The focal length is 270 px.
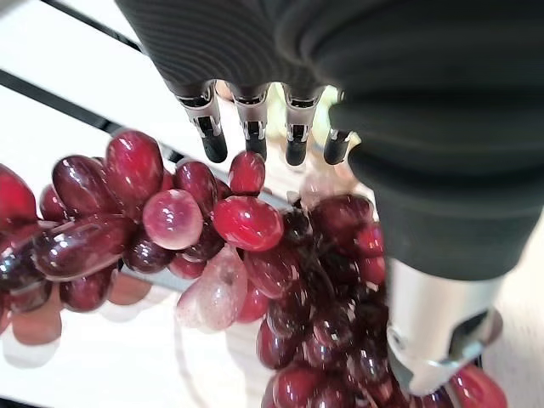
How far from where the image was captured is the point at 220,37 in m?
0.064

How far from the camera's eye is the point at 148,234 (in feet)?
0.334

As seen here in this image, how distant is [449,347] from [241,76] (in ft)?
0.327

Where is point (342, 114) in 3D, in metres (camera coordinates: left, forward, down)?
(-0.015, 0.059, -0.024)

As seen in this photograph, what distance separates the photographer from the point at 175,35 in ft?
0.209

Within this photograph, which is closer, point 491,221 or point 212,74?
point 491,221

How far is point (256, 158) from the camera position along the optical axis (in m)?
0.124

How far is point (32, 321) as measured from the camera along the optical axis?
0.328ft

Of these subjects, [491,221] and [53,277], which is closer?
[491,221]

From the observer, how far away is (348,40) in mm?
46

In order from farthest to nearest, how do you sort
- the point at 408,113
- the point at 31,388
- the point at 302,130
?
the point at 302,130, the point at 31,388, the point at 408,113

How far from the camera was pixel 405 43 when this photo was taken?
0.042 meters

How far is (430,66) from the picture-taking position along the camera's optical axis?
0.144ft

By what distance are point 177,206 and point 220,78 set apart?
1.80 inches

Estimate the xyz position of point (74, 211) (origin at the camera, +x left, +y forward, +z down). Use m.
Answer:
(0.081, 0.106, -0.004)

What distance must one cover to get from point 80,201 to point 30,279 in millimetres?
33

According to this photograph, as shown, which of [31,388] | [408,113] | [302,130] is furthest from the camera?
[302,130]

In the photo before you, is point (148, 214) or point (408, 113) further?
point (148, 214)

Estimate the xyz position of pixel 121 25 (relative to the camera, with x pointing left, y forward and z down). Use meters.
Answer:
(0.093, 0.157, -0.115)

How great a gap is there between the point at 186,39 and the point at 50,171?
0.097 m

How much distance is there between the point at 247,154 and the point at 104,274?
79 mm

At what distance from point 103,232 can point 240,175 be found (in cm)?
5.9

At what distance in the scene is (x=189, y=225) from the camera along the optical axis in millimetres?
98
